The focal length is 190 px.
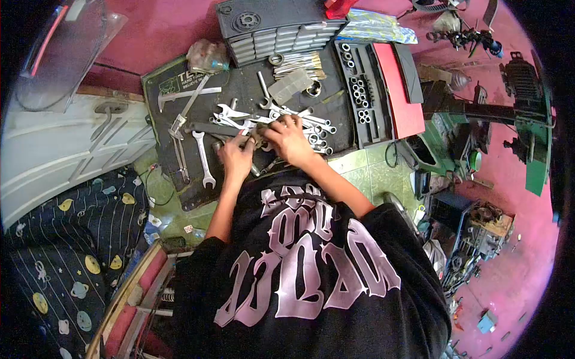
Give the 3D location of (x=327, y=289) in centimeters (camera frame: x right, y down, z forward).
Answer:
(5.4, 13.2, 19.2)

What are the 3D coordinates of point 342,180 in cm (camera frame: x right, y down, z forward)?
(14.5, 0.1, 43.1)

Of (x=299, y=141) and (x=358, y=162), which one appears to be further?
(x=358, y=162)

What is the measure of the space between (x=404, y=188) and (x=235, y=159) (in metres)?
1.700

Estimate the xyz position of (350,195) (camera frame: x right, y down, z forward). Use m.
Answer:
(0.155, 0.034, 0.399)

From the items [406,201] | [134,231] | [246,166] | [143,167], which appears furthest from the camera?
[406,201]

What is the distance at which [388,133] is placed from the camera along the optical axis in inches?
23.11

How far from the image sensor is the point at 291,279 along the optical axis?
0.206 m

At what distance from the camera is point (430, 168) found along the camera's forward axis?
1.288 m

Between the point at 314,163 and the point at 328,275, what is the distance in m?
0.287

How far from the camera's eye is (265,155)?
0.576 meters

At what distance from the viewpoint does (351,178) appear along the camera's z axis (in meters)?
1.449

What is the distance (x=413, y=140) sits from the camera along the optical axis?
1283 mm

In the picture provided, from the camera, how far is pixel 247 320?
166 mm

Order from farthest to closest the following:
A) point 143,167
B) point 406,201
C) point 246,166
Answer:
point 406,201 > point 143,167 > point 246,166

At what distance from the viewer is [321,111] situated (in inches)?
21.75

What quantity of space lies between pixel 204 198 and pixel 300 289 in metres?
0.469

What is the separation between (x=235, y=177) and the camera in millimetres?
421

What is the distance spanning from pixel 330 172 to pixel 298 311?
1.104ft

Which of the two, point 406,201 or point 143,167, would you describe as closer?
point 143,167

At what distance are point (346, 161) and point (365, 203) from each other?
109.1 centimetres

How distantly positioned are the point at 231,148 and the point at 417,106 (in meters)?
0.709
